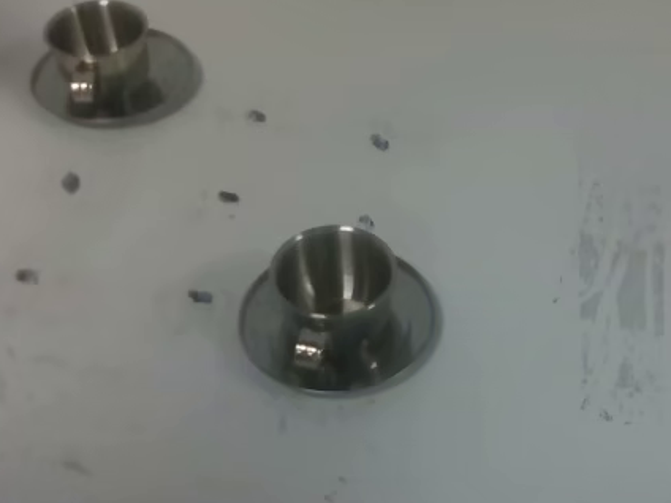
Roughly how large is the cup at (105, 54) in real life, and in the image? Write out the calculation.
Real size: about 5.1 cm
Edges: (54, 54), (147, 54)
Size in the image = 147 - 54 = 93 px
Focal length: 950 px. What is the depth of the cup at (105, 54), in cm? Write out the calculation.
Distance = focal length * real size / size in the image = 950 * 5.1 / 93 = 52.1 cm
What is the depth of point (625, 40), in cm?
64.4
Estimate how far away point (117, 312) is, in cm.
47.2
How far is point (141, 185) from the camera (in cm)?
53.3
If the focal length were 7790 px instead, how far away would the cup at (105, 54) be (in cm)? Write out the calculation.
Distance = focal length * real size / size in the image = 7790 * 5.1 / 93 = 427.2 cm
